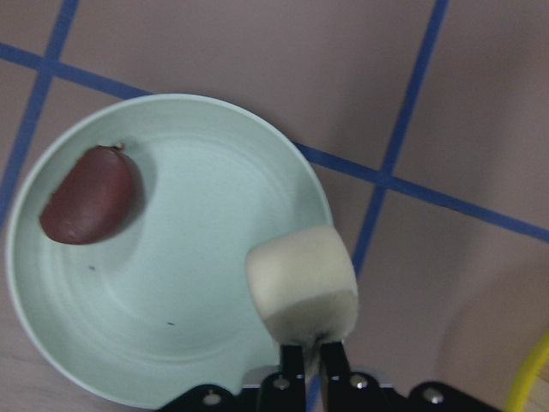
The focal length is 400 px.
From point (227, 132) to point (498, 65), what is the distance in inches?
8.34

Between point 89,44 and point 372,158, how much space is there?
207mm

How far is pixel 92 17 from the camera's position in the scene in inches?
10.13

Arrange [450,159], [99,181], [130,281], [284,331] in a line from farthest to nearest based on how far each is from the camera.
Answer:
[450,159], [130,281], [99,181], [284,331]

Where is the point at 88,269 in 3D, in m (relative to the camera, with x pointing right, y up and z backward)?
(-0.124, -0.042, -0.260)

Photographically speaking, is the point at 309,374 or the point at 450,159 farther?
the point at 450,159

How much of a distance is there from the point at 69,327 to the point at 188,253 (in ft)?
0.286

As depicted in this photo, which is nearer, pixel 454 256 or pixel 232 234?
pixel 232 234

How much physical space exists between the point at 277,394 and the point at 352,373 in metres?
0.024

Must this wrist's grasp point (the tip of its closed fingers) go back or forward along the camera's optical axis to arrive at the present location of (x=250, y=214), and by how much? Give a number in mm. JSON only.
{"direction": "forward", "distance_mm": 114}

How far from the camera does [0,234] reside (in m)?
0.256

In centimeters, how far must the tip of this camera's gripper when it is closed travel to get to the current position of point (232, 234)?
12.7

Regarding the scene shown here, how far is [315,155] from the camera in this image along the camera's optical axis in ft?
0.927

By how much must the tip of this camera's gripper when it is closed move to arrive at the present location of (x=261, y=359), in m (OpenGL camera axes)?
(-0.023, -0.045, -0.107)

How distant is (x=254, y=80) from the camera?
10.79 inches

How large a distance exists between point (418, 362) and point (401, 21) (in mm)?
254

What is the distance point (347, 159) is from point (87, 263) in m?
0.191

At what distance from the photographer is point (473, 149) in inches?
11.79

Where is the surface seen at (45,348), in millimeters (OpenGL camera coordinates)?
(-141, -87, -238)

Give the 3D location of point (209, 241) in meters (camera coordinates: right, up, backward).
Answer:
(-0.047, -0.025, -0.272)

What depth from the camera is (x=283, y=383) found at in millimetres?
113

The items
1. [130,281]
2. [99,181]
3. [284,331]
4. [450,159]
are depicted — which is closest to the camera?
[284,331]

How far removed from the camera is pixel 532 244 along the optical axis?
31.1cm

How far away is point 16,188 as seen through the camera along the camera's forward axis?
25.6 centimetres

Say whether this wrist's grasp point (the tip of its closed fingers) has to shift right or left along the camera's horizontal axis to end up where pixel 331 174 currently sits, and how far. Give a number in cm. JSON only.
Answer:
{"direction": "right", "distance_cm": 2.6}

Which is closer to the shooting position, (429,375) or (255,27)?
(255,27)

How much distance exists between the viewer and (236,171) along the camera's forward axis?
27.1cm
